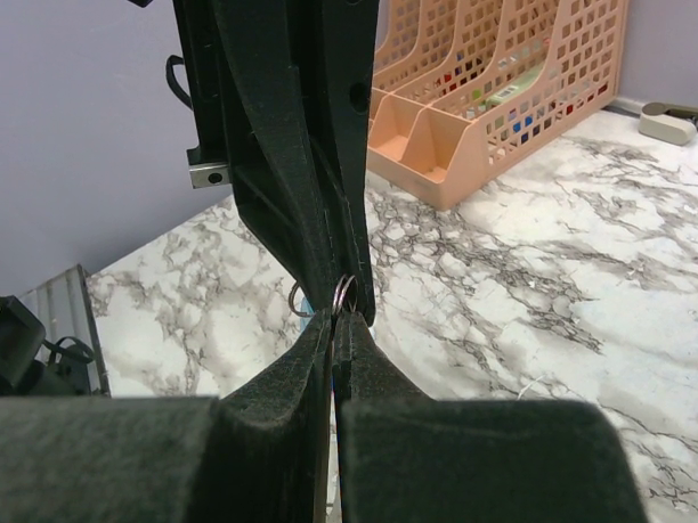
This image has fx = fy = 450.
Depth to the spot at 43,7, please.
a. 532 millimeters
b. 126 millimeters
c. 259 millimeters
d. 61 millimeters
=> a
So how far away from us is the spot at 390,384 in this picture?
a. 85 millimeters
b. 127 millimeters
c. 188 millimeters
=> a
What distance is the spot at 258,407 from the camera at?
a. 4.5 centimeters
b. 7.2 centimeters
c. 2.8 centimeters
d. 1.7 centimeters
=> b
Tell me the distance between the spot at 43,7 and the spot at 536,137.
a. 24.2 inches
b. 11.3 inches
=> a
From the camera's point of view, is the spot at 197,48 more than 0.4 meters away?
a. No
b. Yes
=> a
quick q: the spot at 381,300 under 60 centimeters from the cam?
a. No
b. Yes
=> b
